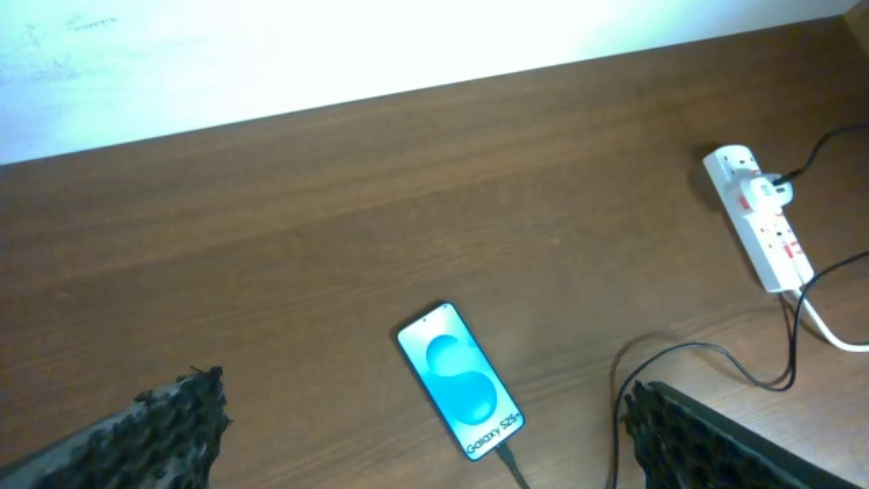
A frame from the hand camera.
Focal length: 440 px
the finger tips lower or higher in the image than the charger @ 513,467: higher
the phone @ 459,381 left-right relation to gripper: right
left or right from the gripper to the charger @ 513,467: right
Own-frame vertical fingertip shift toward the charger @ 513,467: down
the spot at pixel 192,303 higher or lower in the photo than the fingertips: higher
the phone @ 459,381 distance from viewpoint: 47.9 centimeters
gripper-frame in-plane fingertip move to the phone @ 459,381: right by 2.6 centimeters, then down by 27.1 centimeters
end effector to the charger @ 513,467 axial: 24.5 centimeters
